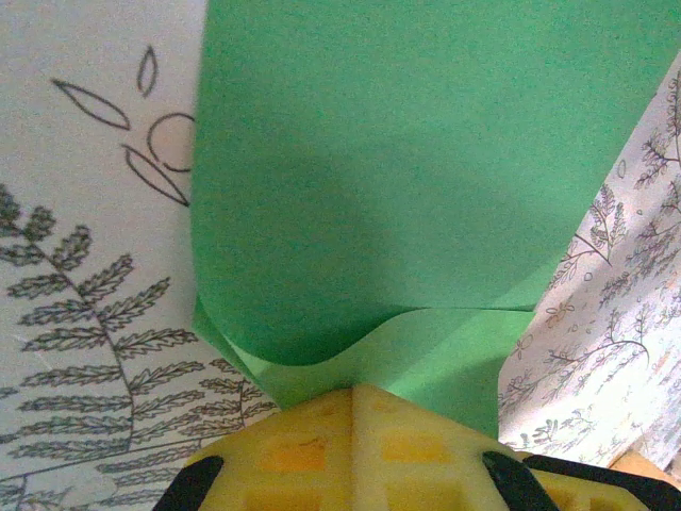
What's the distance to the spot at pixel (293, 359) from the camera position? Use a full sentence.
The z-distance from the camera to the spot at pixel (293, 359) is 7.9 centimetres.
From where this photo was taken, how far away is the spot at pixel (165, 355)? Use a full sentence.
The camera is separated from the spot at pixel (165, 355) by 6.3 centimetres.
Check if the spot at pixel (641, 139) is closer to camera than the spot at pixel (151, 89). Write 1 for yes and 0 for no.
0
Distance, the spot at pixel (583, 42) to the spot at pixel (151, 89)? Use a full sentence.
The direct distance between the spot at pixel (583, 42) and the spot at pixel (151, 89) works out to 8.3 centimetres.
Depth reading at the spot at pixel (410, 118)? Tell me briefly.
The spot at pixel (410, 118) sits 6.9 centimetres from the camera.
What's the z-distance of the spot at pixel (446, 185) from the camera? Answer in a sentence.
The camera's distance to the spot at pixel (446, 185) comes out to 8.0 centimetres.
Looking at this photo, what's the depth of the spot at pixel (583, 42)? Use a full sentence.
Relative to the camera, the spot at pixel (583, 42) sits at a depth of 8.3 centimetres.
